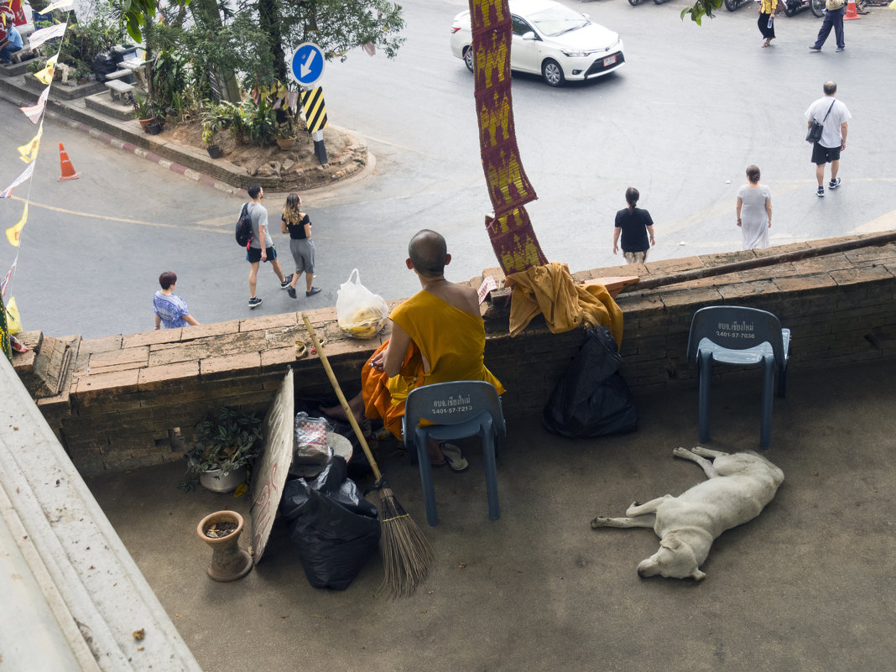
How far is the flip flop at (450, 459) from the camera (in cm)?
597.7
